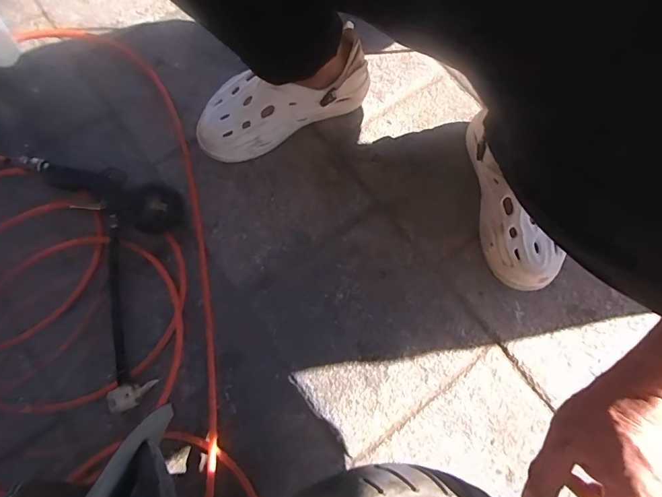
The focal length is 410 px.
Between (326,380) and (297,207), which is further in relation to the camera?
(297,207)

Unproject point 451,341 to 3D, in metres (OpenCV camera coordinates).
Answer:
(0.163, 0.126, 0.556)

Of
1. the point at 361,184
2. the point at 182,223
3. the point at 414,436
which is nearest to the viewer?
the point at 414,436

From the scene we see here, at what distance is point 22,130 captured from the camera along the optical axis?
1.972ft

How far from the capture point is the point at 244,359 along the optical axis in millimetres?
528

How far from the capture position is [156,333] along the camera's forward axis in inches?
21.10

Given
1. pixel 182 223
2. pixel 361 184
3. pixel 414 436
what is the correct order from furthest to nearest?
pixel 361 184 > pixel 182 223 > pixel 414 436

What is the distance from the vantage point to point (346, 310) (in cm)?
55.9

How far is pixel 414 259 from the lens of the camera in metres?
0.586

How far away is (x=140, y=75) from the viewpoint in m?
0.662

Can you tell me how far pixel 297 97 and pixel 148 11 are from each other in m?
0.365

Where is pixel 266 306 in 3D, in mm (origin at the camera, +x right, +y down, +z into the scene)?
(-89, 78, 554)

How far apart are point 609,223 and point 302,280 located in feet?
1.193

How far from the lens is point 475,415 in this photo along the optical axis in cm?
52.8

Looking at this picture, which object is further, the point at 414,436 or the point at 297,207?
the point at 297,207

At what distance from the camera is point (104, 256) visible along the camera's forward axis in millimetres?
556

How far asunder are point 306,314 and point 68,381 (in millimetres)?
307

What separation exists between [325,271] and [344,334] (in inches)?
3.66

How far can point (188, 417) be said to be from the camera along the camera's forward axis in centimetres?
49.7

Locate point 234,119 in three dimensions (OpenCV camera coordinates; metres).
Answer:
(-0.139, -0.184, 0.581)

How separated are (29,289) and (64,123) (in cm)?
26.1

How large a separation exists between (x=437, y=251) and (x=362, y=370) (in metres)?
0.202

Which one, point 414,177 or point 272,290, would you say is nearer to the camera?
point 272,290
